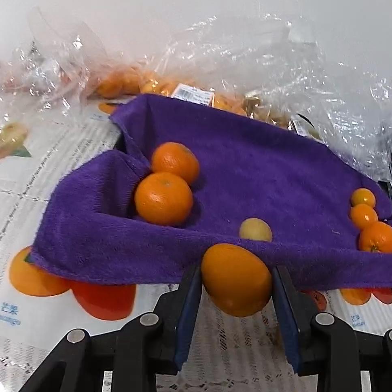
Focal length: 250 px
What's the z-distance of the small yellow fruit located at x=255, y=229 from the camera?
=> 17.2 centimetres
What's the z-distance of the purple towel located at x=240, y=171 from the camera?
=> 26.5 centimetres
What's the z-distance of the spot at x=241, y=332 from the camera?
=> 13.5 centimetres
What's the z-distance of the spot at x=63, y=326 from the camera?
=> 10.8 centimetres
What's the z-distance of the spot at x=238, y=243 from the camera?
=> 14.1 centimetres
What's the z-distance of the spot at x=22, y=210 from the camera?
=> 15.5 centimetres
